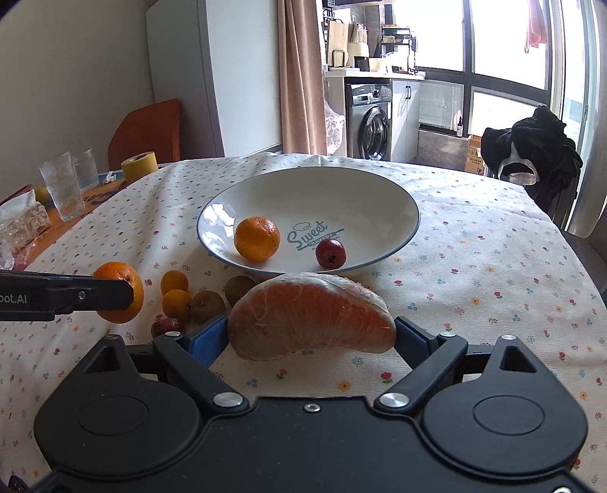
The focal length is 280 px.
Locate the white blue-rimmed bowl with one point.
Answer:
(398, 226)

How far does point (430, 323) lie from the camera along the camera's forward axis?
186mm

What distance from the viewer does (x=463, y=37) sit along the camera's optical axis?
1.73 metres

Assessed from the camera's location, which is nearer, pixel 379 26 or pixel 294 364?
pixel 294 364

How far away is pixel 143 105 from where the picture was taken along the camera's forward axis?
1100 millimetres

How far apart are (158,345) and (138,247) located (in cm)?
26.1

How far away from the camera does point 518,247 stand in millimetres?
247

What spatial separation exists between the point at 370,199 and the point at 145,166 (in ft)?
1.54

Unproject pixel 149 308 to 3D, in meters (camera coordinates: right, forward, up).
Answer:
(-0.139, 0.211, -0.050)

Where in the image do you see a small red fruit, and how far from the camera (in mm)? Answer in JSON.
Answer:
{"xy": [331, 252], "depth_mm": 223}

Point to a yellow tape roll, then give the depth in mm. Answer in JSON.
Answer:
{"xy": [139, 165], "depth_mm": 488}

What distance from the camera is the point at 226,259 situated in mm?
201

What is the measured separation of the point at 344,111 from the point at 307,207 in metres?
1.43

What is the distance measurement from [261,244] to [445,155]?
2789 millimetres

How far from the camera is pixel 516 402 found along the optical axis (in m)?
0.04

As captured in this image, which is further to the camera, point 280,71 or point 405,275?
point 280,71

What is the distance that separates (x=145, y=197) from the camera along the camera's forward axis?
0.42m

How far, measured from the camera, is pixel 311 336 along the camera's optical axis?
0.404 ft

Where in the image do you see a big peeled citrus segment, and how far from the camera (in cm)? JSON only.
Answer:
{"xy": [311, 316], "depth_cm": 12.3}

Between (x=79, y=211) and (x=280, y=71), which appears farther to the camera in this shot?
(x=280, y=71)

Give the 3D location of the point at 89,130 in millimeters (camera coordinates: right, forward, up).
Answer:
(-1031, 917, 555)
